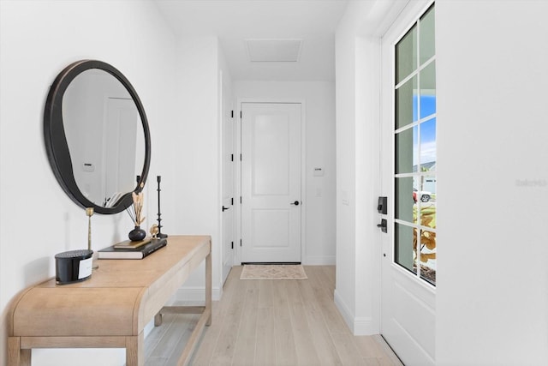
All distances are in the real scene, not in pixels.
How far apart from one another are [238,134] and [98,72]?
105 inches

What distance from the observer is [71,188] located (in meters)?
1.43

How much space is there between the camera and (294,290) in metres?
3.29

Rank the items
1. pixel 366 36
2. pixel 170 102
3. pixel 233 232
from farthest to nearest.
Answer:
pixel 233 232 > pixel 170 102 > pixel 366 36

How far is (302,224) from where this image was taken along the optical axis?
4.34 meters

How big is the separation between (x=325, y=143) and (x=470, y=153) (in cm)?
341

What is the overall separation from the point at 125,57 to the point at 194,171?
4.03 ft

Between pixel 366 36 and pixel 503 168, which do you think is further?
pixel 366 36

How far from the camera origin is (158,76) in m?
2.62

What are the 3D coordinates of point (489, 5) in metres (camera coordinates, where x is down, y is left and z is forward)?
(-0.53, -0.64, 0.91)

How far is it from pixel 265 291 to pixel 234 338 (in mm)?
1011

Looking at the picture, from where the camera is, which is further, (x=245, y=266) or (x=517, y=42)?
(x=245, y=266)

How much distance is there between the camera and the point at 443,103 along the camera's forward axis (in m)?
1.16

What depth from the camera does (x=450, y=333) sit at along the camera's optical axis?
3.62 feet

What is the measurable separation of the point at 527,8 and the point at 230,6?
226 centimetres

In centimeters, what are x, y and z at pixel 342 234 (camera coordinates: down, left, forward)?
(45, -59, 268)

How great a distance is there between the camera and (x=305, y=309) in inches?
108

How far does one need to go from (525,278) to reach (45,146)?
1.73 metres

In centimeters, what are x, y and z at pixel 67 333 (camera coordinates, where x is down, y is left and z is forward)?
(52, 72, 106)

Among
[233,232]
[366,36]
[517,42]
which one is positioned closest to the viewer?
[517,42]

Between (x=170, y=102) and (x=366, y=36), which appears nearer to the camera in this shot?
(x=366, y=36)

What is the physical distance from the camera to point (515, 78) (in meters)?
0.82

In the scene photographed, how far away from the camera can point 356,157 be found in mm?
2275
